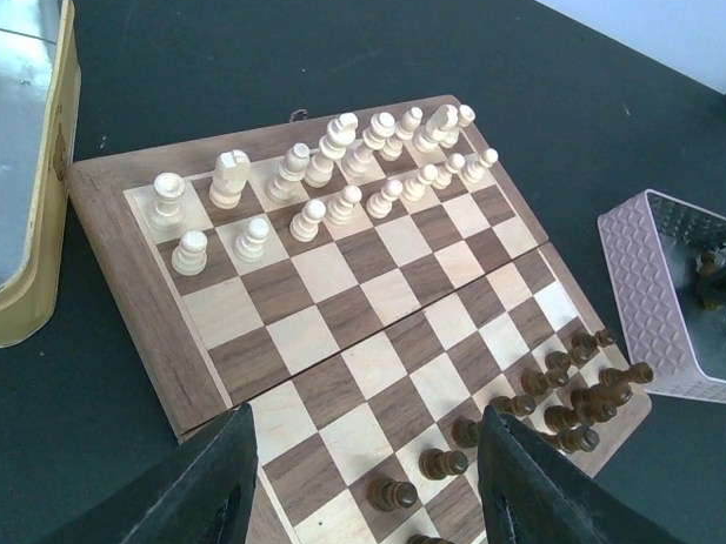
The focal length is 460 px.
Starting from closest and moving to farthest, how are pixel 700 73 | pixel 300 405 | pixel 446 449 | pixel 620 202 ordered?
pixel 300 405 < pixel 446 449 < pixel 620 202 < pixel 700 73

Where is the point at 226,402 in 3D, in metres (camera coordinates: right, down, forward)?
(-0.063, 0.060, 0.210)

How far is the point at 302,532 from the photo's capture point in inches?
7.97

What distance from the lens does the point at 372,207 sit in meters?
0.29

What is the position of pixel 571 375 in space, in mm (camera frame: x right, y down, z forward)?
(141, 70, 308)

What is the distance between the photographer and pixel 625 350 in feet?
1.25

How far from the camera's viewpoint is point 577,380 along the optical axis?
12.15 inches

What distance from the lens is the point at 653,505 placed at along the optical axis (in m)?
0.33

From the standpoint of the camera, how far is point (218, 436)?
77 mm

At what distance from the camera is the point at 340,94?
35.9 cm

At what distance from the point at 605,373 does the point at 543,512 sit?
297 mm

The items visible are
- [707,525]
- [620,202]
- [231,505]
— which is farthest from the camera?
[620,202]

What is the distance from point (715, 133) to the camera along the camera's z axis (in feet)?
2.14

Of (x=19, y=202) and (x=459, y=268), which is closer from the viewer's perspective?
(x=19, y=202)

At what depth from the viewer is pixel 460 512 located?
0.24 metres

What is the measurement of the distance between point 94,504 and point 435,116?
29.0 centimetres

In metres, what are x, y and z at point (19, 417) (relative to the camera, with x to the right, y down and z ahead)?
(-0.148, 0.063, 0.197)

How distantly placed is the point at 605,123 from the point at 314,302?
1.474 ft

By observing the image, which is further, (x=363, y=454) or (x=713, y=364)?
(x=713, y=364)

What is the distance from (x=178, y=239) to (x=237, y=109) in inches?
4.82

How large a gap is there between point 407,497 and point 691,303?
1.299 ft

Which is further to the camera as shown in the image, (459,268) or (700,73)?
(700,73)
